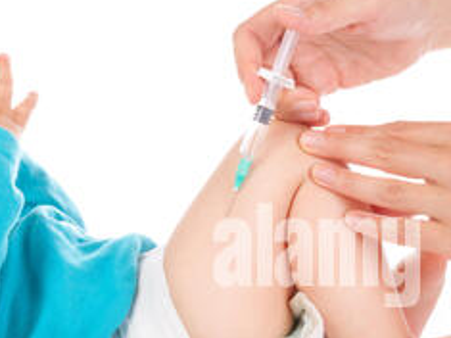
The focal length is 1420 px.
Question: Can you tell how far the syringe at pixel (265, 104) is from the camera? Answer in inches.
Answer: 36.5 inches.

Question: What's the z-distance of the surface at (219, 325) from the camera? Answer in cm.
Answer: 94.1 centimeters.

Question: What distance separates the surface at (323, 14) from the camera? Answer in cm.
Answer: 93.4 centimeters.

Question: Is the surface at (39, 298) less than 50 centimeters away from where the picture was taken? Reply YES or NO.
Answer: NO.

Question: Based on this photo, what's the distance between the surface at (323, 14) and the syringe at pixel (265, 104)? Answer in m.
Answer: 0.071 meters.

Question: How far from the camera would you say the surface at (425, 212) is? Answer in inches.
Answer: 35.4 inches.

